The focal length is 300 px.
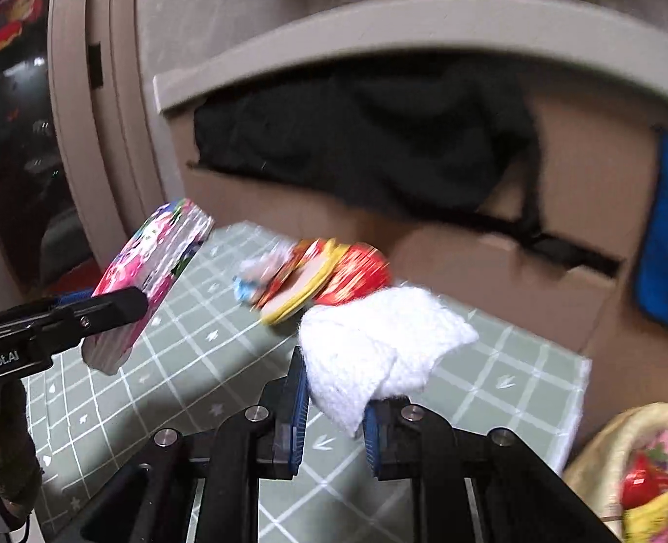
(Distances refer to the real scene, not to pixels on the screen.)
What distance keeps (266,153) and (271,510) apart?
441 mm

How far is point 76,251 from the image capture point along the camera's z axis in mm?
859

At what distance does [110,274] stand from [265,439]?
0.423ft

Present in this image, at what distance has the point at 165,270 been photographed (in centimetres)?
14.6

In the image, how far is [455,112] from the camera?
0.224m

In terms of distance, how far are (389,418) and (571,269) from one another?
0.858ft

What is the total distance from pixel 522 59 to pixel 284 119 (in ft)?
1.002

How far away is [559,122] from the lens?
0.573 feet

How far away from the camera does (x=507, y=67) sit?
0.591 ft

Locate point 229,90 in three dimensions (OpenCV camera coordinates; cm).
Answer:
(-18.6, -32.6, 44.4)

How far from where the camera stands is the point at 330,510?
0.546 feet

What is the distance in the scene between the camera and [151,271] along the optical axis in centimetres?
14.0

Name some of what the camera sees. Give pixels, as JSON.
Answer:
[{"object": "white wad", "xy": [374, 338]}]

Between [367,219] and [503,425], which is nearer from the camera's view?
[503,425]

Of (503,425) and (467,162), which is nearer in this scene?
(503,425)

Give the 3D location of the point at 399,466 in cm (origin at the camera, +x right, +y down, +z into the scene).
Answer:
(1.7, 5.0, 6.5)

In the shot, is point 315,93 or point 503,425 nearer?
point 503,425

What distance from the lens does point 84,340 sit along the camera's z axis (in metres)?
0.114
